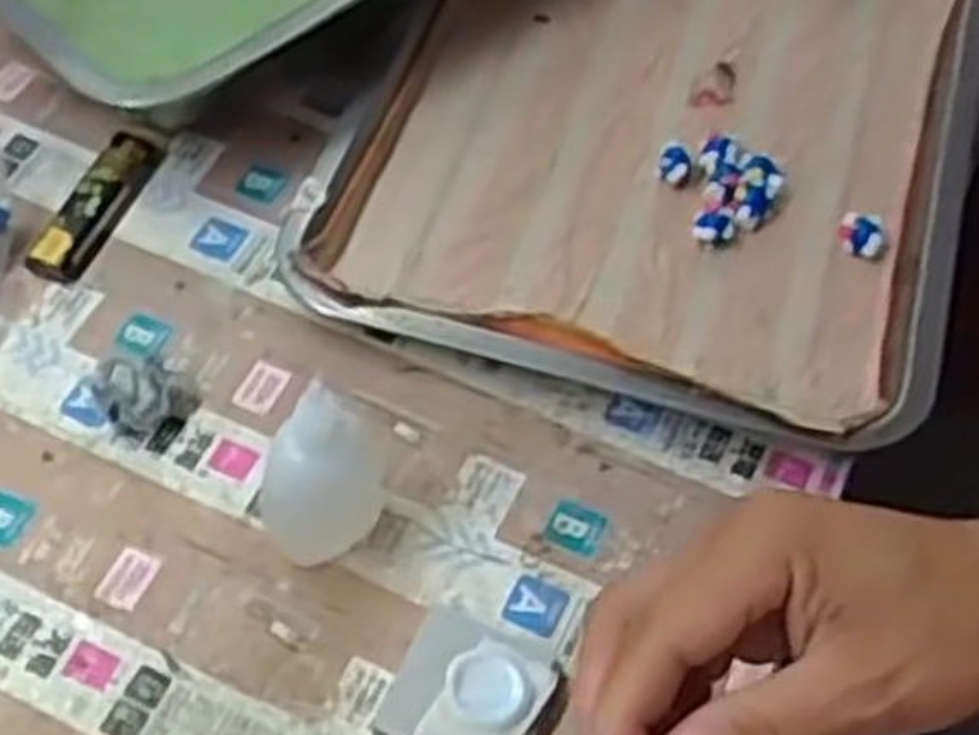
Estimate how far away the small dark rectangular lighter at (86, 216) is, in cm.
57.6
